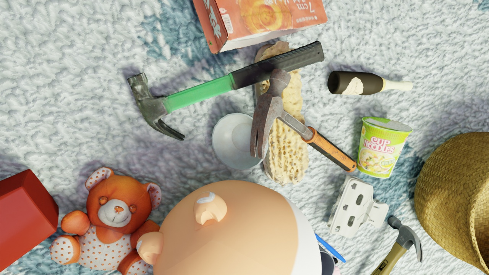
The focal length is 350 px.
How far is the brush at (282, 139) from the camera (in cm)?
65.7
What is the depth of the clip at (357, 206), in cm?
76.5
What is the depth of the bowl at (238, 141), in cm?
63.8
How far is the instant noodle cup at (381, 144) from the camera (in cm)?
72.3
